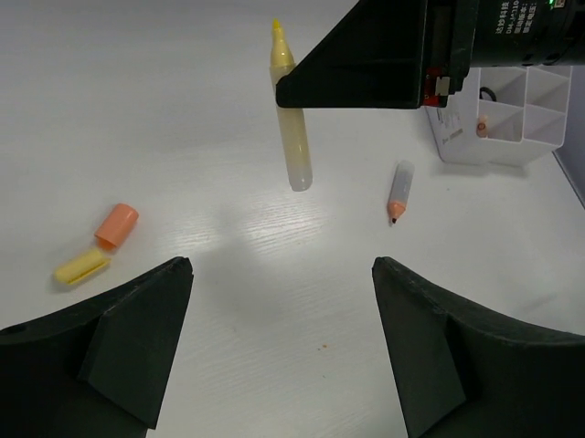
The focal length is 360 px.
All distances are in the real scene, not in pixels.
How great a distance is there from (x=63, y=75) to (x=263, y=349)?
359 mm

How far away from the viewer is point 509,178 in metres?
0.599

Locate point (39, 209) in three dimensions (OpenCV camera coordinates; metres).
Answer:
(-0.235, -0.014, 0.326)

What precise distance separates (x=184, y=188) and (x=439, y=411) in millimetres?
348

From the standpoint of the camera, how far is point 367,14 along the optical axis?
0.601 feet

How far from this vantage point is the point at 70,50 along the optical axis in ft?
1.290

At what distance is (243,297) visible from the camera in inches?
14.46

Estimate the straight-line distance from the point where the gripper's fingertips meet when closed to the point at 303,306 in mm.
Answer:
250

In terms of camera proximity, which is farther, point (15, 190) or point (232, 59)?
point (232, 59)

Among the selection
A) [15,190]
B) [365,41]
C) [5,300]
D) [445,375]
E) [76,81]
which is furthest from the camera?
[76,81]

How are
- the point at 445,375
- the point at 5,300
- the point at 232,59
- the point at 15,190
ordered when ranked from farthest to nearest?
1. the point at 232,59
2. the point at 15,190
3. the point at 5,300
4. the point at 445,375

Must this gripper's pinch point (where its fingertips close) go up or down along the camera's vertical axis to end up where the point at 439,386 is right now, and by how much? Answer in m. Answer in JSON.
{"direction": "down", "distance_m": 0.022}

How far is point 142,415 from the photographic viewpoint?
10.2cm

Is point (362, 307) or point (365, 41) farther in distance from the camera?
point (362, 307)

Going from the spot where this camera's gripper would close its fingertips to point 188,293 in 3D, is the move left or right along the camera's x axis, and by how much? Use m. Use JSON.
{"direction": "left", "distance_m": 0.038}

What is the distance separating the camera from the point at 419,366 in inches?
3.77

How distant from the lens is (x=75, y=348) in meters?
0.072

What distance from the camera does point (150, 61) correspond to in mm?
425

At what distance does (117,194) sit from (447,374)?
1.165ft

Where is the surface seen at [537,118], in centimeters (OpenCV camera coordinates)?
(38.4, -16.9, 56.1)

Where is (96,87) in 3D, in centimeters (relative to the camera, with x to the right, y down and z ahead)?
(-21.8, -15.1, 38.9)

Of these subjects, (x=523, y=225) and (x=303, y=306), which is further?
(x=523, y=225)

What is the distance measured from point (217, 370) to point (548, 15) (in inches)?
13.75

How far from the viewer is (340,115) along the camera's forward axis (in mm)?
507

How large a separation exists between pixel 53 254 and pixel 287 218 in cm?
23.3

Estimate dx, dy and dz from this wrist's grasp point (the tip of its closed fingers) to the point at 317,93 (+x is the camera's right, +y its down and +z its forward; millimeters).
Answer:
(18, -90, 51)

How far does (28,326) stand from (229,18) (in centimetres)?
52.2
